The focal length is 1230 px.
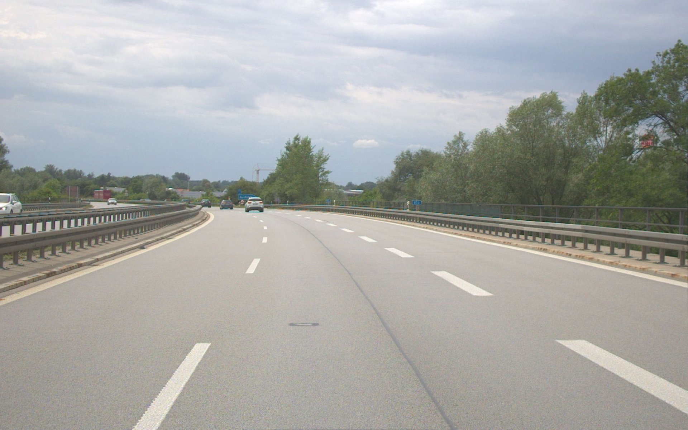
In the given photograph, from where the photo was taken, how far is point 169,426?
7965mm

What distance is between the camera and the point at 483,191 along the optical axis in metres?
78.5

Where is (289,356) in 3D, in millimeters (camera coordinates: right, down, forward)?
(-486, 1356, 11480)

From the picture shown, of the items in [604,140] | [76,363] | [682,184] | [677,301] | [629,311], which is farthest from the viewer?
[604,140]

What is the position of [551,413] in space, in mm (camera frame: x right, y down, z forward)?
(1434, 1381, 8402)

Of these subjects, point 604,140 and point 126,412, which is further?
point 604,140

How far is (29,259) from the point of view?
24.9m

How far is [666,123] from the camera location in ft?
237

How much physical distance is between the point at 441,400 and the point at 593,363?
2.47 meters

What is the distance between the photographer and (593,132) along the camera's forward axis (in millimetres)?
75862

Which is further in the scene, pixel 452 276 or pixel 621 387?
pixel 452 276

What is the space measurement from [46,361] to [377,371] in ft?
10.1

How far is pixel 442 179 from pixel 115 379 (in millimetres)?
70264

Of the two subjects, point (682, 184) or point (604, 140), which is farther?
point (604, 140)

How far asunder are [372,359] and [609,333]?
3.22 meters

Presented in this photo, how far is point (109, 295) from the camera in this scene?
736 inches

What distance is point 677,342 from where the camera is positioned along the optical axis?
1241 centimetres

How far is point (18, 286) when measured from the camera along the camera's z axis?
20526 mm

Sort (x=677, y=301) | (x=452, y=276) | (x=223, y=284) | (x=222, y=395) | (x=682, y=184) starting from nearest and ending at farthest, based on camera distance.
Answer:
(x=222, y=395)
(x=677, y=301)
(x=223, y=284)
(x=452, y=276)
(x=682, y=184)

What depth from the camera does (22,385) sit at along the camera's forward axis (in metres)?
9.80

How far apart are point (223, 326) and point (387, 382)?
177 inches

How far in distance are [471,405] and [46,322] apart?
23.7 ft

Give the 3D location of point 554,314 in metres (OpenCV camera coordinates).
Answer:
(2.66, 1.29, 15.40)
